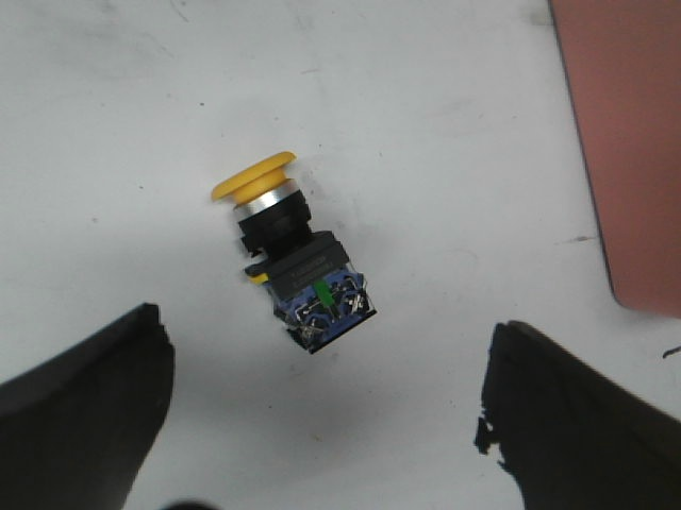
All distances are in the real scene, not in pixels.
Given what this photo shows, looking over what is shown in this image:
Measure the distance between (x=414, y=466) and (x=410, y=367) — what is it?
45 mm

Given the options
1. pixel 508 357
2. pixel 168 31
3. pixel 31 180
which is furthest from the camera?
pixel 168 31

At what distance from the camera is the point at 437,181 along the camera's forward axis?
0.843 ft

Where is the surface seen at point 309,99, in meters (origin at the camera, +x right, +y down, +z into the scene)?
(-0.015, -0.062, 0.244)

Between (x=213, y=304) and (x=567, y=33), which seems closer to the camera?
(x=213, y=304)

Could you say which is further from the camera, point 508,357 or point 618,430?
point 508,357

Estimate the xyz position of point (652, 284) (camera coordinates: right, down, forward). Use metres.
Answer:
(0.147, 0.025, 0.248)

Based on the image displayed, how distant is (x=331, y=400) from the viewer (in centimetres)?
23.4

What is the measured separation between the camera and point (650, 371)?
27.9 cm

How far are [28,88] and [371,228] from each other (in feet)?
0.510

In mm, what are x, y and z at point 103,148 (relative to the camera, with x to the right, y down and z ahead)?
(-98, -35, 218)

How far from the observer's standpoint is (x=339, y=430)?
0.234 metres

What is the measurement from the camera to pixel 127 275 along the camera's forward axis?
0.215 metres

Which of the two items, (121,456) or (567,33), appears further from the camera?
(567,33)

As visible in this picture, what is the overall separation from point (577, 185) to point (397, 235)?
10.5 centimetres

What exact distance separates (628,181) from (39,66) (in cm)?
26.6

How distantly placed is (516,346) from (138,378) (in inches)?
2.76

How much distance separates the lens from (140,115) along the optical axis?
8.78 inches

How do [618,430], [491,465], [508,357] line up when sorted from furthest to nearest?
[491,465] > [508,357] > [618,430]

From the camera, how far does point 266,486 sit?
0.223 metres

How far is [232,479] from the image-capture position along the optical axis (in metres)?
0.219

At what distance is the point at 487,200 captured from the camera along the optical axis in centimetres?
26.3

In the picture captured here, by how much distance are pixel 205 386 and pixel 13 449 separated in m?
0.161
